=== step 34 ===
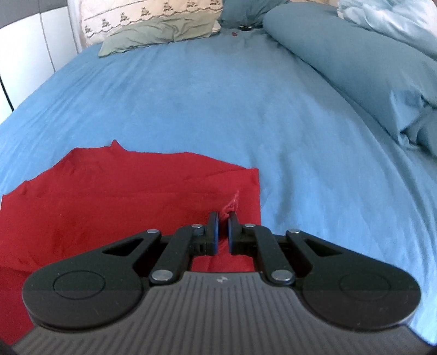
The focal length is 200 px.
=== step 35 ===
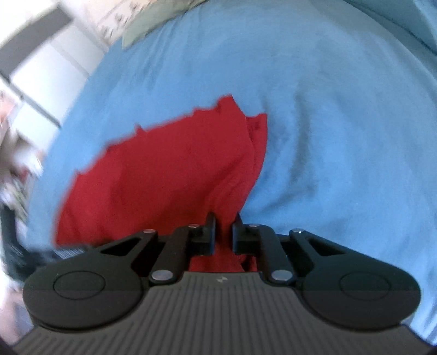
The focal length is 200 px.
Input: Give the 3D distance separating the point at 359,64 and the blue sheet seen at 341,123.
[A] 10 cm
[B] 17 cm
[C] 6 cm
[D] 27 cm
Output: A
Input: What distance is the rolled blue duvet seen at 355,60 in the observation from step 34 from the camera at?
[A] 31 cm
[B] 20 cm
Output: A
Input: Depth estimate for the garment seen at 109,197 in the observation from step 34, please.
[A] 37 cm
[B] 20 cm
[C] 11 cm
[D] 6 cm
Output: B
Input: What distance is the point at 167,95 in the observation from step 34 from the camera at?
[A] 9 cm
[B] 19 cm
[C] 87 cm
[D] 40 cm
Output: D
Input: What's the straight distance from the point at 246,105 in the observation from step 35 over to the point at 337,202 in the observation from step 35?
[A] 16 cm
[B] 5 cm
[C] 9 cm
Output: A
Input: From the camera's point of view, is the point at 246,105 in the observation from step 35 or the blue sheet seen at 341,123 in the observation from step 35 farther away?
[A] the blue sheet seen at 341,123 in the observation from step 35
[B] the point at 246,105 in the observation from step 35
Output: B
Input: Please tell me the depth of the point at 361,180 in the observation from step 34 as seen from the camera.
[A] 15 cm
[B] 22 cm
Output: B
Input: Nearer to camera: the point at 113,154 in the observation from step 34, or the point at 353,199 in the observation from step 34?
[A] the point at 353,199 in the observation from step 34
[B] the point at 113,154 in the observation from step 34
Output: A
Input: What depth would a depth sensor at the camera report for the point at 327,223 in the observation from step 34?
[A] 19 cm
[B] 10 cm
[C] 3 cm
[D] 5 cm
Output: A
